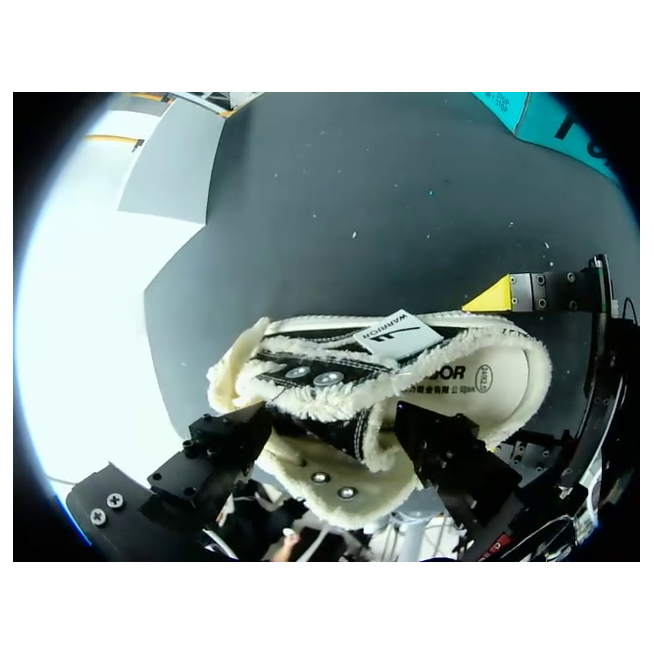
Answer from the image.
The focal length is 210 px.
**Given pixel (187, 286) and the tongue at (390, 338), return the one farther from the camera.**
pixel (187, 286)

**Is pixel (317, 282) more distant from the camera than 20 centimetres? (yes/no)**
no

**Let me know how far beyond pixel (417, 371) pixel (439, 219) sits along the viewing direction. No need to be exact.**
5 centimetres

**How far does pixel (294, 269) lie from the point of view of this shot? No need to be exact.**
17 centimetres

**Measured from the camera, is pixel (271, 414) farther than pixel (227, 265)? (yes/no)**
no

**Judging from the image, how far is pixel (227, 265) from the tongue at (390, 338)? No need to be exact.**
20 centimetres

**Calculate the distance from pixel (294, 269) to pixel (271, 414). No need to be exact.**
12 centimetres

